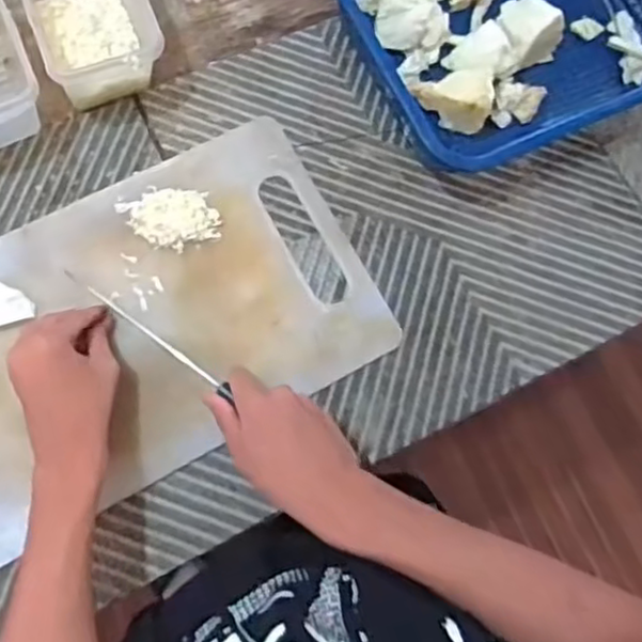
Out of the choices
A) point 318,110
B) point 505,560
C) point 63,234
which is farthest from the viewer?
point 318,110

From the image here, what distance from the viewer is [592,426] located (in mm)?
1733

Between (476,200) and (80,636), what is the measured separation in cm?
48.7

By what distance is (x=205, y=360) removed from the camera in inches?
24.40

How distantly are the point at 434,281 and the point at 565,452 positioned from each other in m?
1.19

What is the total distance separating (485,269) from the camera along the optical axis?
0.69 meters

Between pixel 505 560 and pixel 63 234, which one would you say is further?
pixel 63 234

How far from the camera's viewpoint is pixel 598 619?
461 mm

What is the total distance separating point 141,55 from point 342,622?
1.467 ft

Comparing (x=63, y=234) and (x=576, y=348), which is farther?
(x=576, y=348)

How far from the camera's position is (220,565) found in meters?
0.58

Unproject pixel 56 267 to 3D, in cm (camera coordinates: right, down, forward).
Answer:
(-23.3, -4.8, 59.6)

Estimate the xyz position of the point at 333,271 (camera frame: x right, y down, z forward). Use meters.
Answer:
(0.008, -0.050, 0.659)

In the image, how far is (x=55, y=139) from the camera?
2.063 ft

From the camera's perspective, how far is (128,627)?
0.56 metres

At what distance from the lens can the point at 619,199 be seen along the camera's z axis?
72.9cm

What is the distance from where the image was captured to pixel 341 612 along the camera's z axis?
0.48 metres

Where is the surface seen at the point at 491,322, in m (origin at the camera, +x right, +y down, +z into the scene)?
(0.148, -0.007, 0.681)

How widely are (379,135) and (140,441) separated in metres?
0.36

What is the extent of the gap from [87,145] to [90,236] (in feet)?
0.31

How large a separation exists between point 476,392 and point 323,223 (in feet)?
0.65

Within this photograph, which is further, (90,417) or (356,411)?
(356,411)

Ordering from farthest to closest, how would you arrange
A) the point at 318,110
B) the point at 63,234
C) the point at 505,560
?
1. the point at 318,110
2. the point at 63,234
3. the point at 505,560
